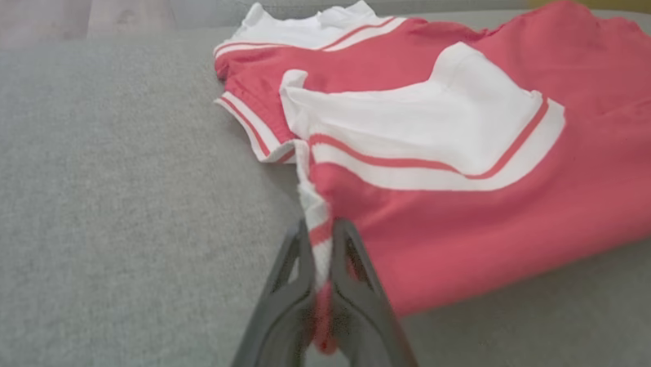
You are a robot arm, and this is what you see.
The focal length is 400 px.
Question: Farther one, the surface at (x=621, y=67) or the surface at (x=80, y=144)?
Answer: surface at (x=621, y=67)

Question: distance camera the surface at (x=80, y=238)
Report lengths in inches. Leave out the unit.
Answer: 6

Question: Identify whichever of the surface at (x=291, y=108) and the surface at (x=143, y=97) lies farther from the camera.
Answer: surface at (x=143, y=97)

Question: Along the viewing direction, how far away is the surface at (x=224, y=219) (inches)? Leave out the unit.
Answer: 6

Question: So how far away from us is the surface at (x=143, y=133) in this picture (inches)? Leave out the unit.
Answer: 8

